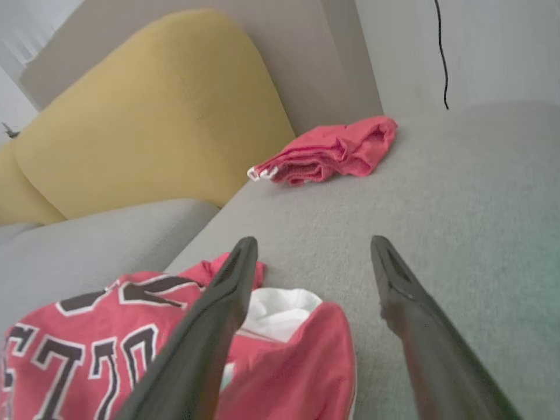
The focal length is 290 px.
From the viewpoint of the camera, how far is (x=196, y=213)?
25.84 inches

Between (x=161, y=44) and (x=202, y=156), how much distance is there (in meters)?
0.22

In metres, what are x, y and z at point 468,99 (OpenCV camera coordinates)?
(0.572, -0.339, 0.812)

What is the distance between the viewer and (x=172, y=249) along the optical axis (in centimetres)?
57.5

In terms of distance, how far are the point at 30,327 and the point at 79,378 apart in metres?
0.05

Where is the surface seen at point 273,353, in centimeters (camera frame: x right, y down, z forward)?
(-0.2, 5.8, 11.4)

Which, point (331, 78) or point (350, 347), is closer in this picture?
point (350, 347)

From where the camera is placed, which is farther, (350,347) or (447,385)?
(350,347)

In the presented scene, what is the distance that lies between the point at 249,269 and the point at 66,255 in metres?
0.71

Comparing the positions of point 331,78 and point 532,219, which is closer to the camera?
point 532,219

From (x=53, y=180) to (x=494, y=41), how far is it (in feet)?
5.10

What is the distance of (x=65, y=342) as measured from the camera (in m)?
0.18

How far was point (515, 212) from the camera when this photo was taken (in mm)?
206

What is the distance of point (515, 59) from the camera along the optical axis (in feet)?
2.30

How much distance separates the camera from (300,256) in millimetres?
261

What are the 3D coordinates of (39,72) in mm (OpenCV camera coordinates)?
(-1023, -589, 1301)

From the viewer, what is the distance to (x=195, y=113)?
61.7cm

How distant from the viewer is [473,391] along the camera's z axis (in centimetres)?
4.8

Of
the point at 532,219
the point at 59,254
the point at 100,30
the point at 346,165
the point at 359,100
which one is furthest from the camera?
the point at 100,30

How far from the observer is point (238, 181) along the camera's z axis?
694 mm

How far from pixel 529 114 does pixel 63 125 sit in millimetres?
1094

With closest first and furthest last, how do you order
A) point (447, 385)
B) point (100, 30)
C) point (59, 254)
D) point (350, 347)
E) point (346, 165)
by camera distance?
1. point (447, 385)
2. point (350, 347)
3. point (346, 165)
4. point (59, 254)
5. point (100, 30)

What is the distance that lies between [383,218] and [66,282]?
0.56 m
